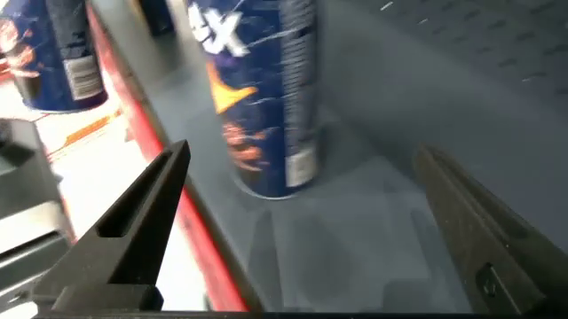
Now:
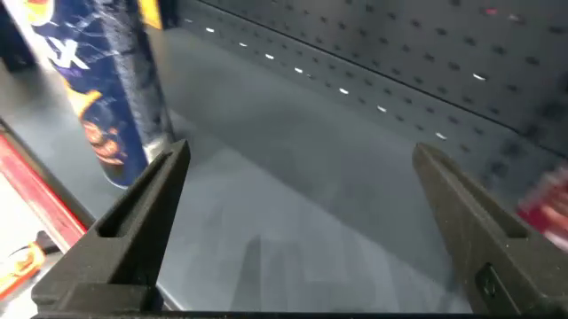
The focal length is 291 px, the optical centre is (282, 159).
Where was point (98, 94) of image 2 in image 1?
[250, 90]
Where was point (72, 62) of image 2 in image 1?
[225, 47]
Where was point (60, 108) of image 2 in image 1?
[199, 84]
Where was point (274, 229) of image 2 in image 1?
[448, 298]
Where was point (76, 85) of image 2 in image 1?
[225, 76]
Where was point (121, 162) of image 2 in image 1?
[259, 169]
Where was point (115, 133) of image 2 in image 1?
[261, 138]
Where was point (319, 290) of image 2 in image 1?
out of view
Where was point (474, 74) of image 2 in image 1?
out of view
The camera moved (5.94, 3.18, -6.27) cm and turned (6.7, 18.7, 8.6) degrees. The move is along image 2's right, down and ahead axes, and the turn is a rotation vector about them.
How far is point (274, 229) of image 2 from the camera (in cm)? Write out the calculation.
Match in image 1: (448, 298)
Lens distortion: small
With the camera's turn undone = (448, 298) rotated by (-6.7, -18.7, -8.6) degrees = (363, 302)
Shift in x = 363 − 274 = 89 px
Pixels from centre = 363 − 282 = 81 px
Depth = (focal length × move right − pixels from centre × move ahead) ÷ shift = (291 × 5.94 − 81 × (-6.27)) ÷ 89 = (1728.54 − (-507.87)) ÷ 89 = 2236.41 ÷ 89 = 25.1 cm
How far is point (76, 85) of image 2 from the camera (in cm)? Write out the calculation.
Match in image 1: (225, 76)
Lens distortion: small
With the camera's turn undone = (225, 76) rotated by (-6.7, -18.7, -8.6) degrees = (108, 121)
Shift in y = 121 − 85 = 36 px
Pixels from centre = 121 − 159 = -38 px
Depth = (focal length × move down − pixels from centre × move ahead) ÷ shift = (291 × 3.18 − (-38) × (-6.27)) ÷ 36 = (925.38 − 238.26) ÷ 36 = 687.12 ÷ 36 = 19.1 cm
